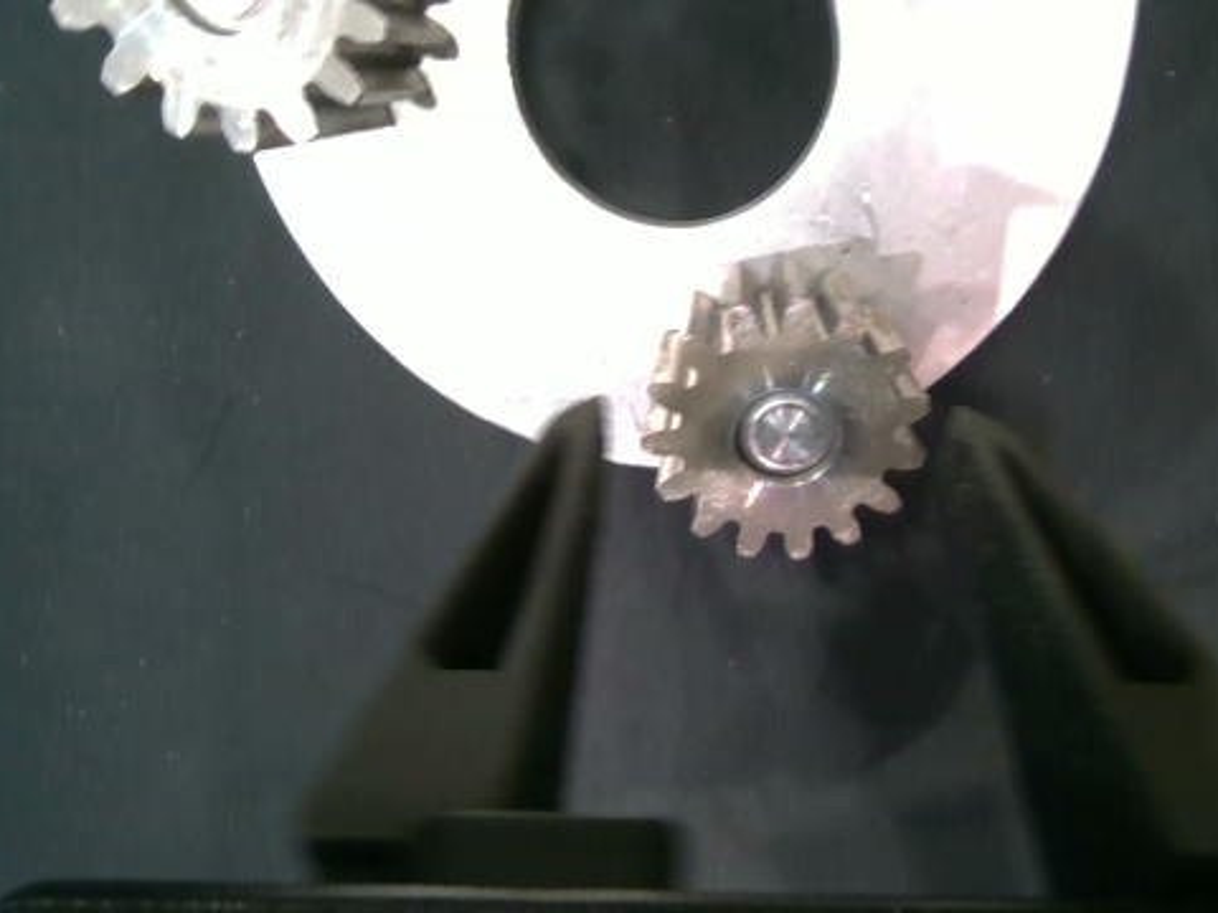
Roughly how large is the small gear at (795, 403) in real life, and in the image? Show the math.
Real size ≈ 4.0 cm
Edges: (676, 499), (888, 329)
Apparent size = √((888 − 676)² + (499 − 329)²) = 272 px
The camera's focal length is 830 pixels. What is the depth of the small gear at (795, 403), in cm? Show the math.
Depth = focal length × real size / apparent size = 830 × 4.0 / 272 = 12.2 cm
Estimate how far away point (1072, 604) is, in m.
0.09
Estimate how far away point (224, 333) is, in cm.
14.9
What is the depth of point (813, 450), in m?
0.12
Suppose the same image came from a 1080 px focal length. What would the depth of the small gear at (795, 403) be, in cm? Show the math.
Depth = focal length × real size / apparent size = 1080 × 4.0 / 272 = 15.9 cm
